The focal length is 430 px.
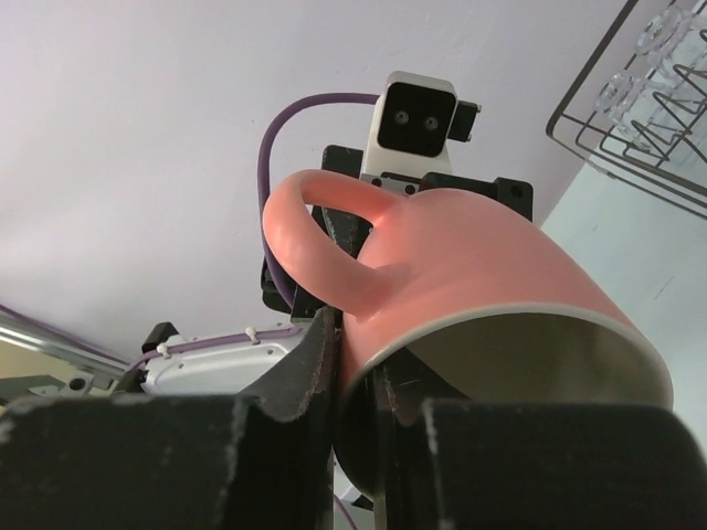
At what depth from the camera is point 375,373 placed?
0.307 feet

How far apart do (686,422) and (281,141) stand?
0.59 meters

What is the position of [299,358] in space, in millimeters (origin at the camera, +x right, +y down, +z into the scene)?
(-13, 21, 98)

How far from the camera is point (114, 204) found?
0.69m

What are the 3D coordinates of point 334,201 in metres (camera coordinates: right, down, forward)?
(-0.008, -0.022, 0.143)

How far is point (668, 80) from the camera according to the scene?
1.459ft

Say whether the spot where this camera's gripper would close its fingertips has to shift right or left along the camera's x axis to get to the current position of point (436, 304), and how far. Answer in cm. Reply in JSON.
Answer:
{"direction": "right", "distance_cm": 1.9}

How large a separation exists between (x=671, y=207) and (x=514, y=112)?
285mm

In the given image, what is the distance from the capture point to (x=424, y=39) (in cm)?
60.0

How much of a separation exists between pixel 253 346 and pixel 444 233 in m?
0.31

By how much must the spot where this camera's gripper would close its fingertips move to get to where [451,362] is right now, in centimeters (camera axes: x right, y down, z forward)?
(3.4, 1.7, 0.2)

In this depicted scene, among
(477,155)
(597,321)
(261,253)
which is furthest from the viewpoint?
(261,253)

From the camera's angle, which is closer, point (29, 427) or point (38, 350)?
point (29, 427)

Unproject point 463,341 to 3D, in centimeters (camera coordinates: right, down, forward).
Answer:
(3.7, 2.6, 15.3)

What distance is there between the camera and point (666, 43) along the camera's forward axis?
0.41 m

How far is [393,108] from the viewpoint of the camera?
25.7 centimetres

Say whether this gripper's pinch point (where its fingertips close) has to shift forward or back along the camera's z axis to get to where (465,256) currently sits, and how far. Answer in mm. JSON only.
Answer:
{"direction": "back", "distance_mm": 41}

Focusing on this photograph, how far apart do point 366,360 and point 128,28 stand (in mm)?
671

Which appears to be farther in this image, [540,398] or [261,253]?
[261,253]

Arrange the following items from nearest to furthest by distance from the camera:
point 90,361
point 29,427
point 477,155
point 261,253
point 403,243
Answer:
point 29,427 → point 403,243 → point 477,155 → point 261,253 → point 90,361

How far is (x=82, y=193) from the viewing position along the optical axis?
0.68 m

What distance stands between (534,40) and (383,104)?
1.550 feet

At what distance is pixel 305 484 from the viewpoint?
6.3 cm

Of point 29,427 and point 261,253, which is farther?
point 261,253

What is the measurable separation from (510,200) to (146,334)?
754 millimetres

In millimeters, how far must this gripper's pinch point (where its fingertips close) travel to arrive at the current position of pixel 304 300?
87

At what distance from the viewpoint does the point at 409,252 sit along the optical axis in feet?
0.39
